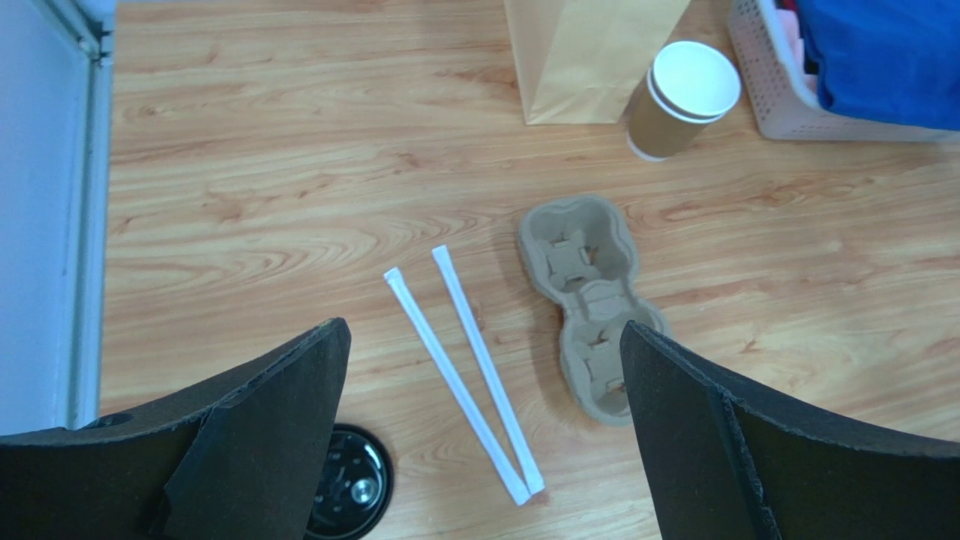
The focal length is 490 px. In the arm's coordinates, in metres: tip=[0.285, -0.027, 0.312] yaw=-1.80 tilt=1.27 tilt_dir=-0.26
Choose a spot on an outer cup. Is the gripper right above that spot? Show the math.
Outer cup: pixel (688, 96)
Going straight down, the gripper lands at: (446, 426)
Gap right in the picture ~ 0.213 m
Gap up in the picture ~ 0.296 m
Picture right, in the arm's axes = (cos(yaw), sin(yaw)) = (cos(-1.80), sin(-1.80)) = (-0.227, -0.974)
Picture up, in the arm's axes = (-sin(yaw), cos(yaw)) = (0.974, -0.227)
Move = gap right * picture right + gap up * picture up = 0.213 * (-0.227, -0.974) + 0.296 * (0.974, -0.227) = (0.240, -0.275) m
Goal = tip + move = (0.285, -0.027) + (0.240, -0.275) = (0.525, -0.302) m
Length of the move = sqrt(0.240**2 + (-0.275)**2) = 0.365 m
Lined up (within 0.02 m)? 0.365 >= 0.02, so no
